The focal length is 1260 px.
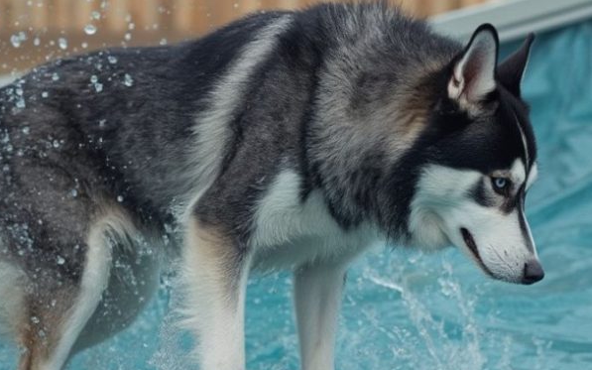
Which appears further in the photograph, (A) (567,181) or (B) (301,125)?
(A) (567,181)

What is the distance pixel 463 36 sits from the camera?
671 cm

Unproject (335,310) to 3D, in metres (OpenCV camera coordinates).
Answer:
(0.12, 0.39, 3.83)

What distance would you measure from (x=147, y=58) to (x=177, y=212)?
0.53m

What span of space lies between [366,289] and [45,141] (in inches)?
81.9

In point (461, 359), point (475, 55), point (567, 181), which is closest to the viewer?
point (475, 55)

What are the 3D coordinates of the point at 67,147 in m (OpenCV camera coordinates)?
(-0.68, -0.11, 3.79)

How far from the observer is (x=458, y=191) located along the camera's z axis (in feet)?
11.0

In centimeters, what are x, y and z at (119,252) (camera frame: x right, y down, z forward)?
(-55, 21, 393)

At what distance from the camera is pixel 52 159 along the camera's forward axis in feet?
12.4

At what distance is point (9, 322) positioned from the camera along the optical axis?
3.81 m

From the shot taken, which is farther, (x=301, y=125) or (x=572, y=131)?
(x=572, y=131)

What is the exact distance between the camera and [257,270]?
376 cm

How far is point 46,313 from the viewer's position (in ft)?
12.2

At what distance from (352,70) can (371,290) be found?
2093 mm

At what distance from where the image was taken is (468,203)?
336cm

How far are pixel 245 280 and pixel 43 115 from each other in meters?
0.85

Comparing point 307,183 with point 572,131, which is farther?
point 572,131

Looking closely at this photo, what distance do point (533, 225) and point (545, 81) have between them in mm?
1159

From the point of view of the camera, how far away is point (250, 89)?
3.58m

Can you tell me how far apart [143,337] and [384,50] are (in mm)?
1925

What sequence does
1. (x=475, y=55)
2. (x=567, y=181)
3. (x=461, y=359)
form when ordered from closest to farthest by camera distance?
(x=475, y=55) → (x=461, y=359) → (x=567, y=181)

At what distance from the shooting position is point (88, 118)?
151 inches
